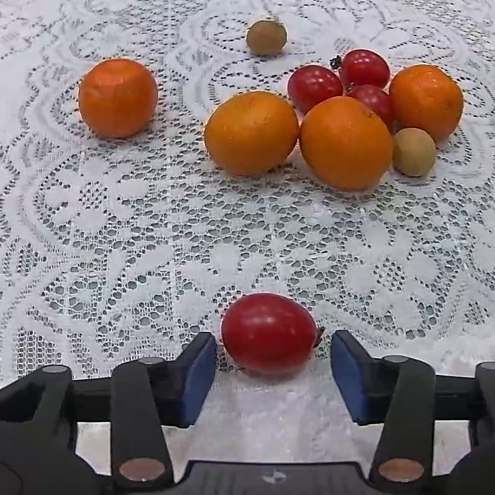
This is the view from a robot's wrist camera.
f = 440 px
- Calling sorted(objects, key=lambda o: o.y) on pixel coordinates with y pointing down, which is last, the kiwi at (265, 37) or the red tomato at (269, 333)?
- the red tomato
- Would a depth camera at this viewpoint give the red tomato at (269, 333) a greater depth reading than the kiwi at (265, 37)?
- no
